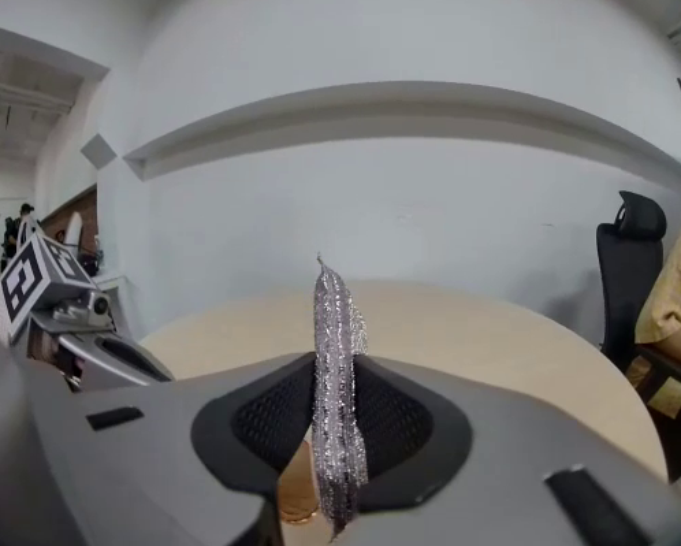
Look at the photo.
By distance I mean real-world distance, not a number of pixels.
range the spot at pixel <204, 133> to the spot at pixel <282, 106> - 48 centimetres
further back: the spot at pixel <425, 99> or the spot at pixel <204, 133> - The spot at pixel <204, 133>
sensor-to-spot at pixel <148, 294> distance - 113 centimetres
